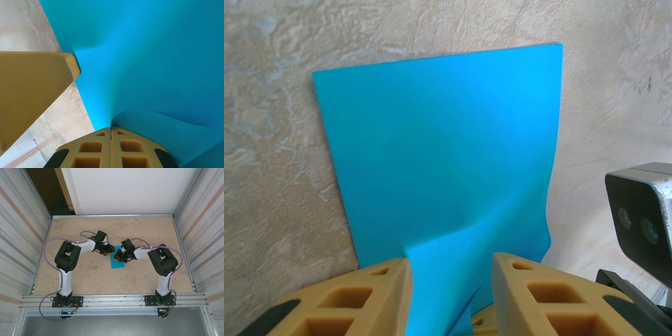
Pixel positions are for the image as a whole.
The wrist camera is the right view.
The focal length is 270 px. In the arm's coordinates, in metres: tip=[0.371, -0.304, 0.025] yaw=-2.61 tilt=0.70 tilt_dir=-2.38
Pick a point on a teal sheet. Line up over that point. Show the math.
Teal sheet: pixel (441, 147)
Where the gripper would land: (433, 255)
Error right in the image: about 0.001 m
Error up in the image: about 0.040 m
Image right, in the arm's axes = (cos(yaw), sin(yaw)) = (cos(-2.61), sin(-2.61)) = (-0.862, -0.507)
Image up, in the arm's axes = (-sin(yaw), cos(yaw)) = (0.507, -0.862)
Move = error right * image right + error up * image up = 0.001 * (-0.862, -0.507) + 0.040 * (0.507, -0.862) = (0.019, -0.035) m
Goal = tip + move = (0.371, -0.304) + (0.019, -0.035) = (0.390, -0.339) m
Length of the move = sqrt(0.019^2 + (-0.035)^2) = 0.040 m
Lined up already (within 0.02 m)? 0.040 >= 0.02, so no
